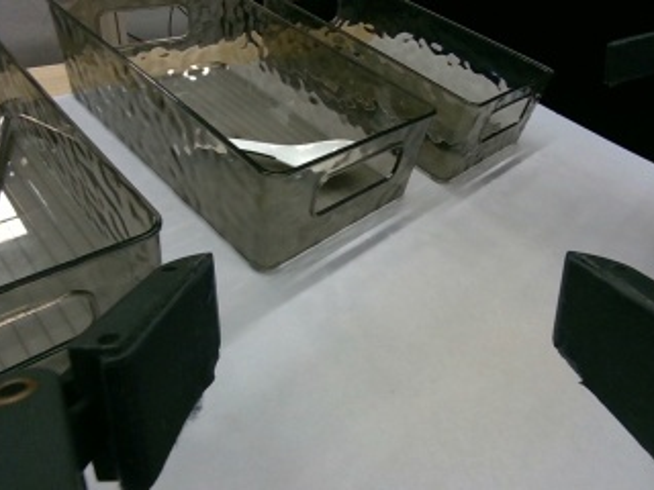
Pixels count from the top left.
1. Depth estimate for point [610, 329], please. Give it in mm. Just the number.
77
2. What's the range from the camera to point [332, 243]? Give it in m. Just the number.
0.307
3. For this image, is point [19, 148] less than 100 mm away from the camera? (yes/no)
No.
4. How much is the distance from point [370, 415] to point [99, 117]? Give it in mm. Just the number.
306
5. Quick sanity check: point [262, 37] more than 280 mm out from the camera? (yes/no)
Yes.
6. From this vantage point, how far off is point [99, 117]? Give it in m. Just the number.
0.358
